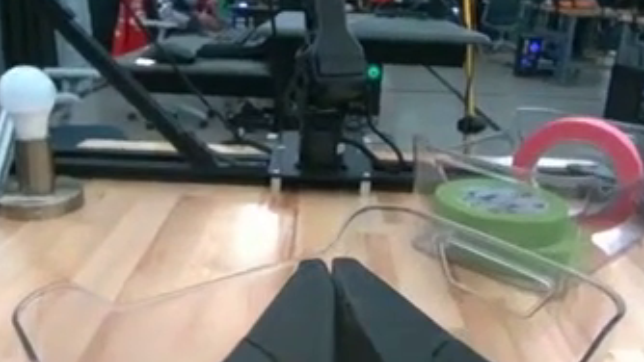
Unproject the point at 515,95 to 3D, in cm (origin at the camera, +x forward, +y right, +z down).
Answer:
(554.2, 165.6, -74.1)

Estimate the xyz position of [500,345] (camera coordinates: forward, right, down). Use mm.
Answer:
(463, 128, 119)

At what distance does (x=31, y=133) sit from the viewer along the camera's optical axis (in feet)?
2.096

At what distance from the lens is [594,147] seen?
633 mm

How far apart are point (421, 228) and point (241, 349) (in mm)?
594

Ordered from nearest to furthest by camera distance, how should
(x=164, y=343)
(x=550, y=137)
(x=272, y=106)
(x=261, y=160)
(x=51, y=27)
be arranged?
(x=164, y=343) < (x=550, y=137) < (x=51, y=27) < (x=261, y=160) < (x=272, y=106)

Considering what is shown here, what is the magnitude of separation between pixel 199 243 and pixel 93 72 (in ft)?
0.893

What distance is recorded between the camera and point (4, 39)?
2.310ft

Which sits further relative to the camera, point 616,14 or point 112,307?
point 616,14

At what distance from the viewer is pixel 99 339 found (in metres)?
0.434

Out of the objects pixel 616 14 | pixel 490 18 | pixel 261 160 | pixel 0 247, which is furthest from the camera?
pixel 490 18

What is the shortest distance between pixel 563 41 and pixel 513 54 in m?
0.449

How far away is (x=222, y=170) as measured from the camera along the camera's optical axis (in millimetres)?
770

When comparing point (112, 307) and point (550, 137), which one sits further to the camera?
point (550, 137)

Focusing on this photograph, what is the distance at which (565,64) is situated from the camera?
5.852 m

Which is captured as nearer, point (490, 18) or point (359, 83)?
point (359, 83)

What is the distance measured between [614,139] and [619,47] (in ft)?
17.790

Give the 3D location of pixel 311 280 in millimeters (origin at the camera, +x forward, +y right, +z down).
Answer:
(94, -2, 15)

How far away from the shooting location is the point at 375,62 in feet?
4.170

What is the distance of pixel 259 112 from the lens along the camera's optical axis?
4.387ft

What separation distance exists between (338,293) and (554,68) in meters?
6.342

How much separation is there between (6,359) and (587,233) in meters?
0.508

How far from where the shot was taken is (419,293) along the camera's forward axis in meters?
0.530
